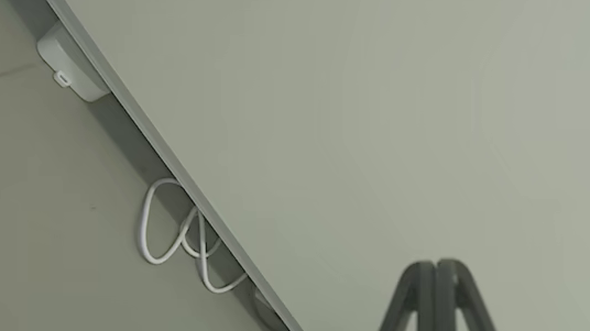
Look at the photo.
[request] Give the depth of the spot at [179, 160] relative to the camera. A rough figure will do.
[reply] Looks like 80 cm.
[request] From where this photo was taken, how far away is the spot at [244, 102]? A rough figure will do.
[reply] About 74 cm.
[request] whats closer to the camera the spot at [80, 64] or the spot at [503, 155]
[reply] The spot at [503, 155] sits closer.
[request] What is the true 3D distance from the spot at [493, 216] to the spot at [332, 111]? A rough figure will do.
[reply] 26 cm or so.
